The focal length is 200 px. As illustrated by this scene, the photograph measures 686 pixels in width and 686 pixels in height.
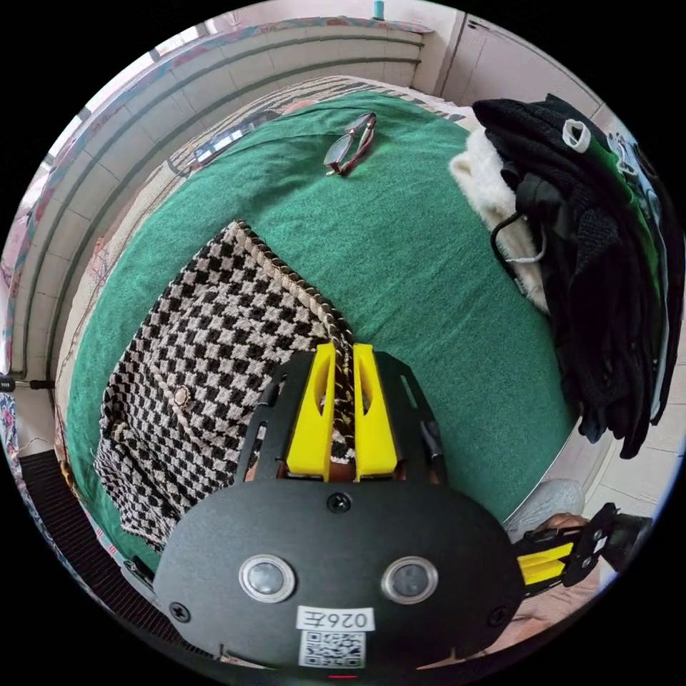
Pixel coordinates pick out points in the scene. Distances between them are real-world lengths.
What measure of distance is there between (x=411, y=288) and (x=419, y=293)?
1.1 cm

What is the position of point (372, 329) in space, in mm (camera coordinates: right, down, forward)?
(27, -21, 200)

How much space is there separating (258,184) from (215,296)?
0.177m

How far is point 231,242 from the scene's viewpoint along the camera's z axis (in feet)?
0.533

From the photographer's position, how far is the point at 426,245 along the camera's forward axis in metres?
0.206

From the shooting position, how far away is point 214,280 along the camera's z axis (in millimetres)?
174

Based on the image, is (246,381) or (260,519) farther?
(246,381)

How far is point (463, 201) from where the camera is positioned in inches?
7.96

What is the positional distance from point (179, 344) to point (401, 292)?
0.240 meters

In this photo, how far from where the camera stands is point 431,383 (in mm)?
198

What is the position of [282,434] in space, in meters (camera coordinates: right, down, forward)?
(-0.024, 0.032, 0.071)

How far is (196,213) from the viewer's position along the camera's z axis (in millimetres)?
194

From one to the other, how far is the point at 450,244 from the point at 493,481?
0.307 m

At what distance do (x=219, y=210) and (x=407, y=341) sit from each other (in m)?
0.291

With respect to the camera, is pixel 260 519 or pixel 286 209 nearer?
pixel 260 519

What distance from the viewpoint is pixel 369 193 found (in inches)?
8.35

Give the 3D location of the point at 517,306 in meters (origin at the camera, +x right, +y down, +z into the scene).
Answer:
(0.212, -0.054, 0.193)

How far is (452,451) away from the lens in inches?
7.47

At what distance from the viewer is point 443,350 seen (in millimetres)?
200

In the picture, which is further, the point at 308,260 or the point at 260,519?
the point at 308,260

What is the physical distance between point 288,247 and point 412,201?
16.9cm
